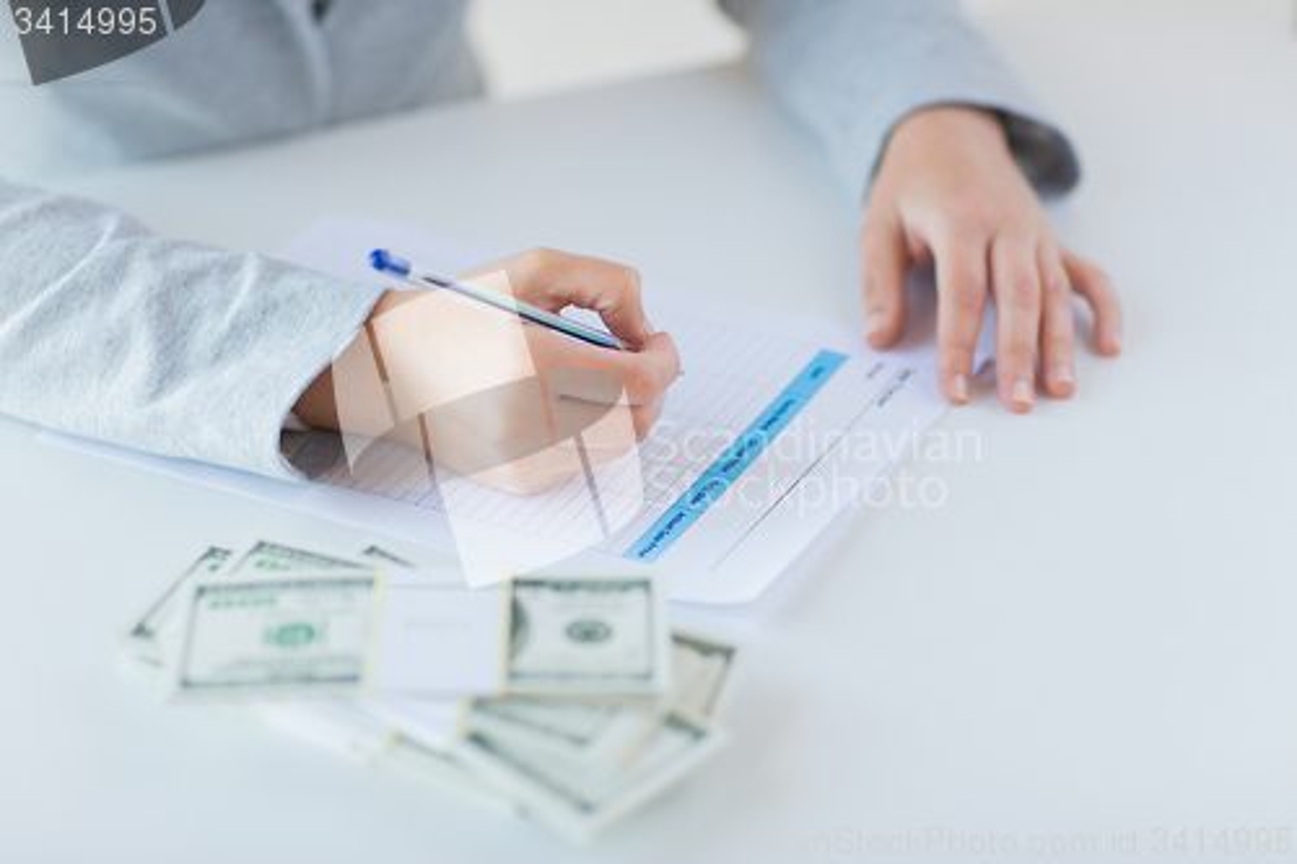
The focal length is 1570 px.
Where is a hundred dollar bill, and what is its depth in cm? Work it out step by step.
Location: (424, 639)
Opposite edges: (180, 639), (667, 639)
Apparent size = 667 - 180 = 487 px
Actual size ≈ 15.2 cm
Distance from the camera = focal length × actual size / apparent size = 1570 × 15.2 / 487 = 49.0 cm
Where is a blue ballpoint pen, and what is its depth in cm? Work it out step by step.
Location: (494, 299)
Opposite edges: (369, 258), (636, 348)
Apparent size = √((636 - 369)² + (348 - 258)²) = 282 px
Actual size ≈ 9.9 cm
Distance from the camera = focal length × actual size / apparent size = 1570 × 9.9 / 282 = 55.1 cm
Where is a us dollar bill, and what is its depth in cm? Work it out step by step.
Location: (584, 782)
Opposite edges: (460, 764), (725, 743)
Apparent size = √((725 - 460)² + (764 - 743)²) = 266 px
Actual size ≈ 7.9 cm
Distance from the camera = focal length × actual size / apparent size = 1570 × 7.9 / 266 = 46.6 cm
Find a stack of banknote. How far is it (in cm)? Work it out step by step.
Location: (452, 673)
Opposite edges: (141, 616), (722, 730)
Apparent size = √((722 - 141)² + (730 - 616)²) = 592 px
Actual size ≈ 18.3 cm
Distance from the camera = focal length × actual size / apparent size = 1570 × 18.3 / 592 = 48.5 cm
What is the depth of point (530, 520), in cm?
59.1
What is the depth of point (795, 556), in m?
0.571
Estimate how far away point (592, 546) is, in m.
0.578
